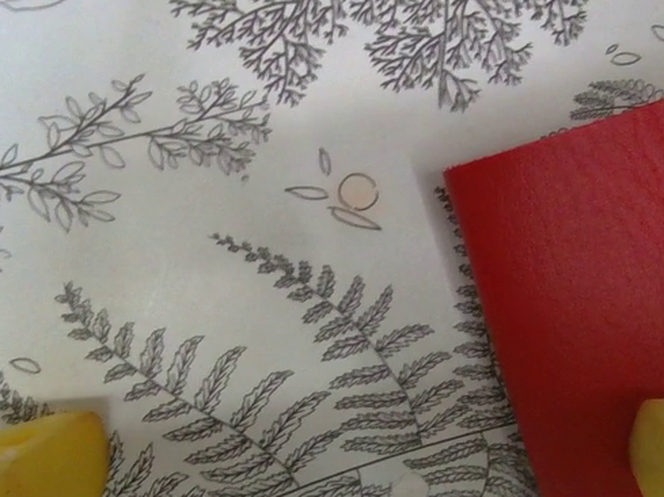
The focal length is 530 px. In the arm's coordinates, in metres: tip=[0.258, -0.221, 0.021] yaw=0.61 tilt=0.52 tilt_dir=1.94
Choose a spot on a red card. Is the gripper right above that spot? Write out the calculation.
Red card: at (628, 236)
Where the gripper would land: (363, 420)
Error right in the image ≈ 0.047 m
Error up in the image ≈ 0.033 m
Image right, in the arm's axes = (cos(yaw), sin(yaw)) = (cos(0.61), sin(0.61)) = (0.820, 0.573)
Image up, in the arm's axes = (-sin(yaw), cos(yaw)) = (-0.573, 0.820)
Move = error right × image right + error up × image up = 0.047 × (0.820, 0.573) + 0.033 × (-0.573, 0.820) = (0.020, 0.054) m
New position = tip + move = (0.258, -0.221) + (0.020, 0.054) = (0.278, -0.167) m
Length of the move = √(0.020² + 0.054²) = 0.058 m
Lined up (within 0.02 m)? 0.058 ≥ 0.02, so no
